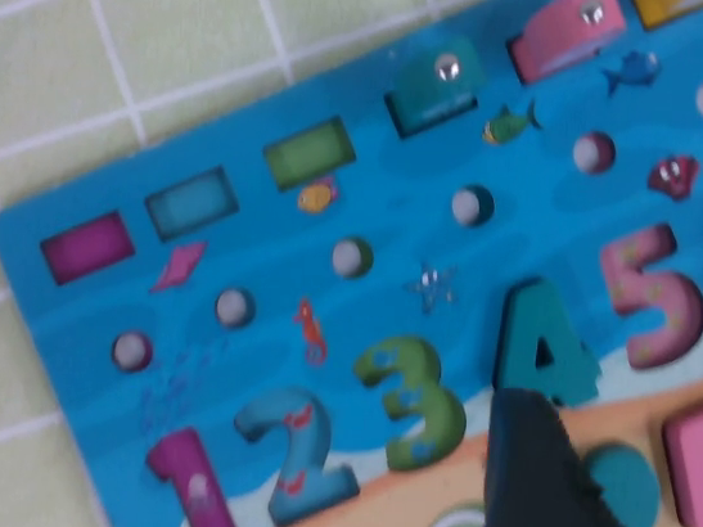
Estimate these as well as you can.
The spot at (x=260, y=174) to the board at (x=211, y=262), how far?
30 mm

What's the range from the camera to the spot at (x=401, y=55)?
233 mm

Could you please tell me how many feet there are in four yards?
There are 12 feet in four yards.

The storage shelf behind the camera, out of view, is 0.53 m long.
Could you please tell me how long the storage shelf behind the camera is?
0.53 m

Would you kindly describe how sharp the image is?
Slightly blurry and soft

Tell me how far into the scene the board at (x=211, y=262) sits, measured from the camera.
234 mm

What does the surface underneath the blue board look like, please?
Pale tiles with lighter lines

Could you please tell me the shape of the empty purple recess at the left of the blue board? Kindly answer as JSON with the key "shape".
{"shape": "rectangle"}

